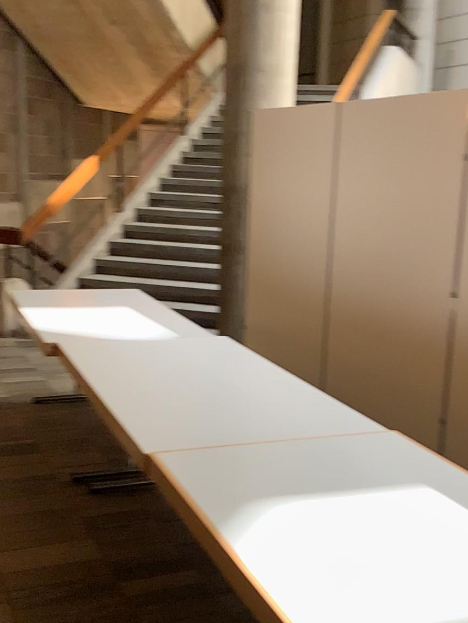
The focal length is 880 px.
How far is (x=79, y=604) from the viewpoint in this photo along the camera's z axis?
10.3ft

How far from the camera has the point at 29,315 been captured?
468 centimetres

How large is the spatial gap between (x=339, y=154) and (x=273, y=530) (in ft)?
10.6

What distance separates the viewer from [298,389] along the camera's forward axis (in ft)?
11.3

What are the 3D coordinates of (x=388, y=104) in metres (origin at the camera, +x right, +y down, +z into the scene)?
(0.78, -1.04, 4.46)

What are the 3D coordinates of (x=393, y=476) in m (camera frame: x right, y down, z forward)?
(0.45, 0.47, 2.45)

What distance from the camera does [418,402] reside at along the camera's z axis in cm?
426

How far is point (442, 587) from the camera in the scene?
1776 mm

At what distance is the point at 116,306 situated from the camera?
501 centimetres

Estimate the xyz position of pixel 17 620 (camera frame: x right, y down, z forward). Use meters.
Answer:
(-0.75, 1.07, 3.01)

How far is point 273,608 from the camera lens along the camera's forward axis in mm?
1701

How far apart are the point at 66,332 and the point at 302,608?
2782 millimetres

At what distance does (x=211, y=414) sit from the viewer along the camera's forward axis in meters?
3.00

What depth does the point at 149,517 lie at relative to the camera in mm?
3918
